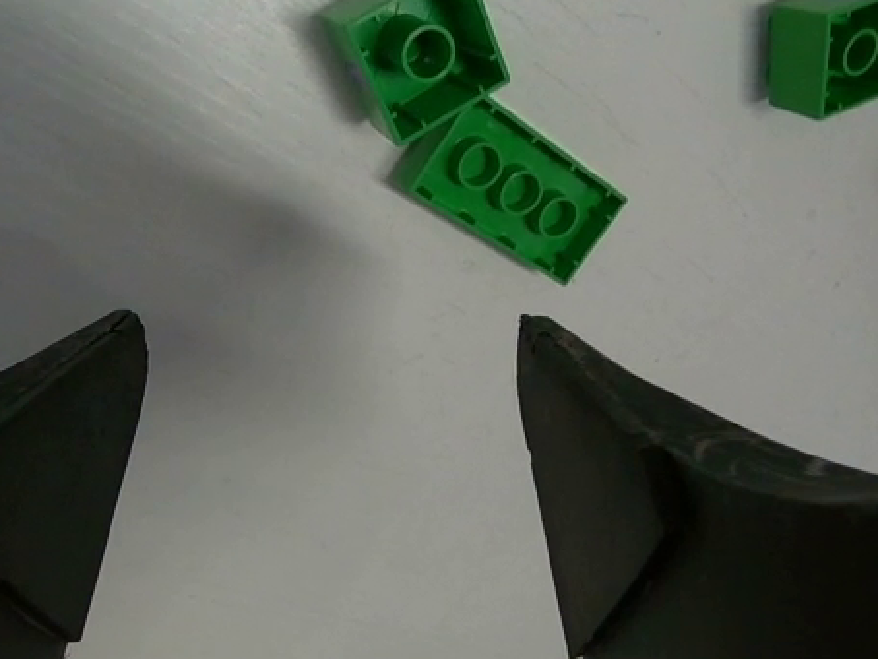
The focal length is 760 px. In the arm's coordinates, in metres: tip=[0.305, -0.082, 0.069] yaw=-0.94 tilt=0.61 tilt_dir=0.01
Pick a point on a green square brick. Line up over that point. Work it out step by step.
Green square brick: at (838, 33)
Spot straight below the gripper: (254, 230)
Offset right in the picture ≈ 0.166 m
Offset up in the picture ≈ 0.046 m
Picture right, in the arm's axes = (cos(yaw), sin(yaw)) = (cos(-0.94), sin(-0.94)) = (0.590, -0.808)
Picture up, in the arm's axes = (-sin(yaw), cos(yaw)) = (0.808, 0.590)
Move = offset right × picture right + offset up × picture up = 0.166 × (0.590, -0.808) + 0.046 × (0.808, 0.590) = (0.135, -0.107) m
Goal = tip + move = (0.305, -0.082) + (0.135, -0.107) = (0.440, -0.189) m
Length of the move = √(0.135² + (-0.107)²) = 0.172 m
Lined up already (within 0.02 m)? 0.172 ≥ 0.02, so no
